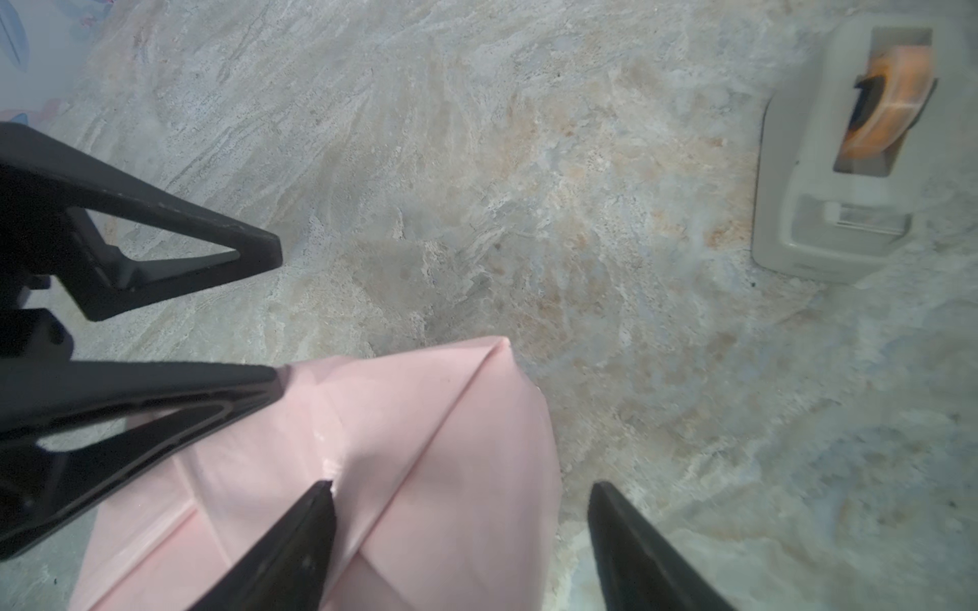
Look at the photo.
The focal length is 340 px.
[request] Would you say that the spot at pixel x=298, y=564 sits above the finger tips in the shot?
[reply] no
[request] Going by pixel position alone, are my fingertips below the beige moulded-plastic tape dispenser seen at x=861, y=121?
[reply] yes
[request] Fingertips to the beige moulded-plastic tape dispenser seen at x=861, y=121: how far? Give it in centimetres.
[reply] 24.6 centimetres
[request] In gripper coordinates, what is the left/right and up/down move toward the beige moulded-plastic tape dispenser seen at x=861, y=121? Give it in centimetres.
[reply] 19.5 centimetres right, then 8.7 centimetres up
